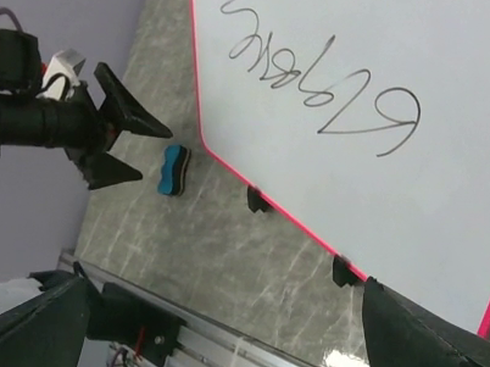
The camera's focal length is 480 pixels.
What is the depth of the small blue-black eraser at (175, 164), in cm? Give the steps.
Physical span ≈ 7.2 cm
Edges: (169, 195), (179, 145)
Apparent span = √((179 − 169)² + (195 − 145)²) = 51 px
Depth = focal length × physical span ÷ apparent span = 480 × 7.2 ÷ 51 = 67.8 cm
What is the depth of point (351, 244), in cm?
41.5
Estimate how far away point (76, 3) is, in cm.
84.7
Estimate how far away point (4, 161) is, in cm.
81.1
